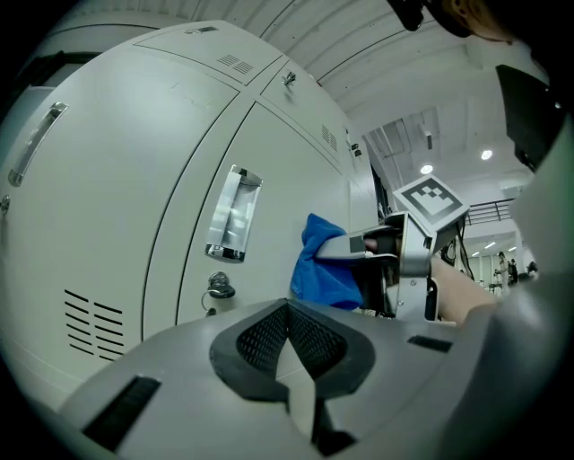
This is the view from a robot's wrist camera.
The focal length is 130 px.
distance the surface at (196, 183) to the surface at (324, 277) - 0.18 m
viewer distance to the surface at (248, 334) - 0.06 m
the surface at (231, 243) camera depth - 0.13 m
deeper of the surface at (324, 197) and the surface at (196, 183) - The surface at (324, 197)
Euclidean the surface at (248, 334)–the surface at (188, 216) - 0.11 m
